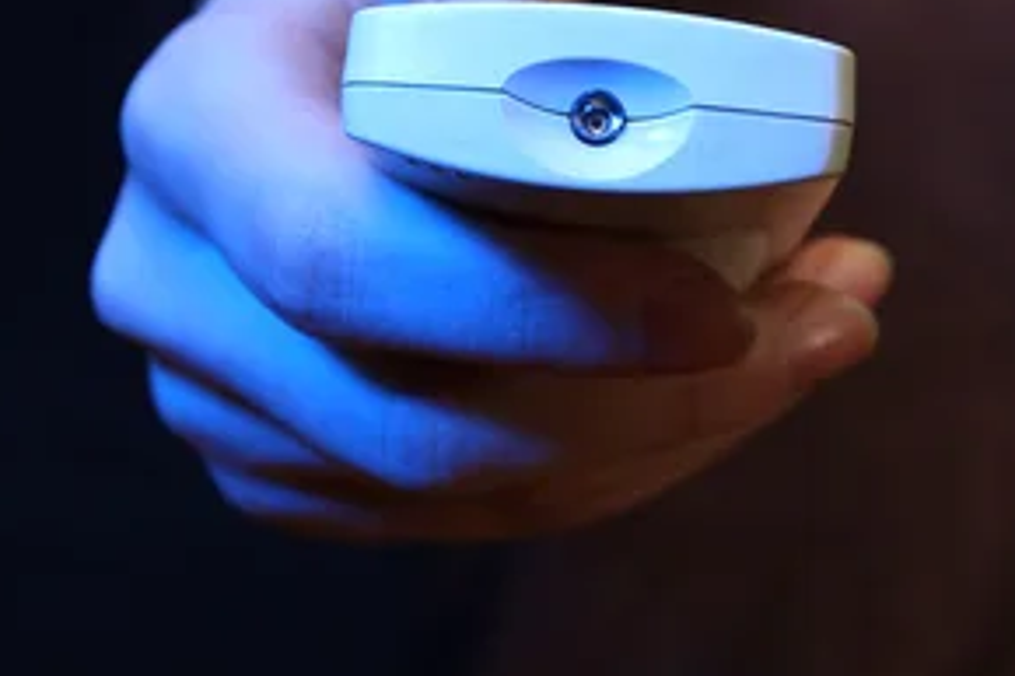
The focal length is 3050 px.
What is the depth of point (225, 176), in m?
0.365
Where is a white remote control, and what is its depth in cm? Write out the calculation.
Position in the image: (607, 120)
Edges: (344, 78), (848, 155)
Apparent size = √((848 − 344)² + (155 − 78)²) = 510 px
Real size ≈ 5.0 cm
Depth = focal length × real size ÷ apparent size = 3050 × 5.0 ÷ 510 = 29.9 cm
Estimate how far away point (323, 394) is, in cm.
37.4
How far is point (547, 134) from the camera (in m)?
0.299
